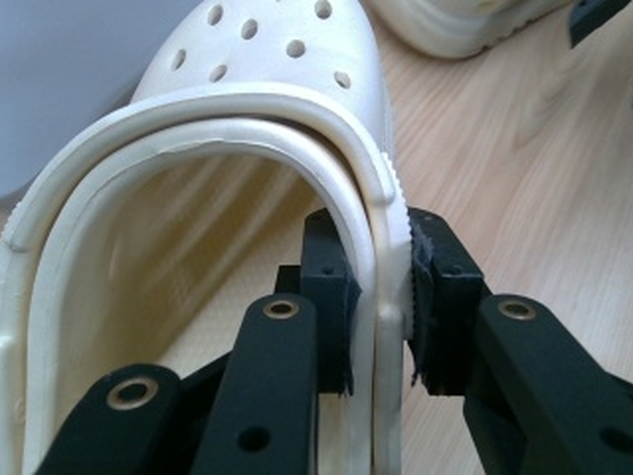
Out of the surface at <2, 394> and the surface at <525, 84>, closest to the camera is the surface at <2, 394>.
Of the surface at <0, 285> and the surface at <513, 355>, the more remote from the camera is the surface at <0, 285>.
The surface at <2, 394> and the surface at <509, 335> are 10cm apart.
Between the surface at <513, 355> and the surface at <246, 22>, the distance is 13cm.
Of the pair the surface at <246, 22> and the surface at <509, 335>, the one farther out is the surface at <246, 22>.
Measured from the camera, the surface at <277, 88> is 9cm away.
distance from the surface at <277, 88> to the surface at <525, 84> is roughly 24cm
